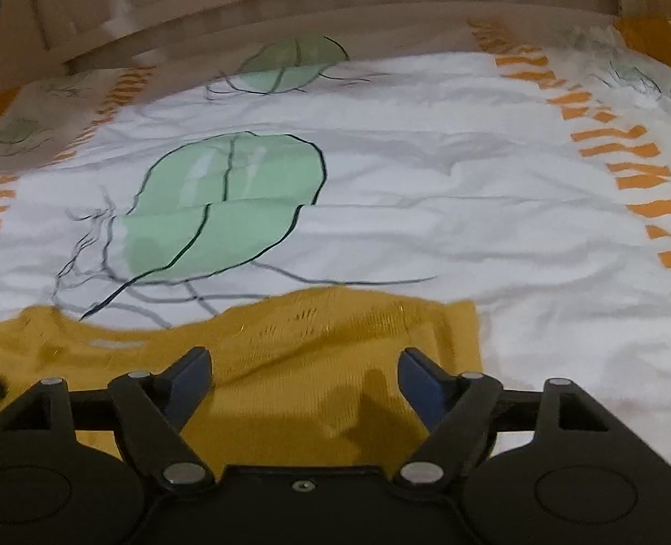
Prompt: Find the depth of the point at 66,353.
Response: About 237 millimeters.

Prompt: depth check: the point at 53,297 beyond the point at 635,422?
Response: Yes

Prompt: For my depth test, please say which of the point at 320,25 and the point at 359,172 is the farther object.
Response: The point at 320,25 is further.

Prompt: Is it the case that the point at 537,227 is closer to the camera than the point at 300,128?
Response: Yes

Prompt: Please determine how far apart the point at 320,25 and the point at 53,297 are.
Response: Around 850 millimeters, point to point.

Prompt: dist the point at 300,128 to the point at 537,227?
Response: Somewhere around 292 millimeters.

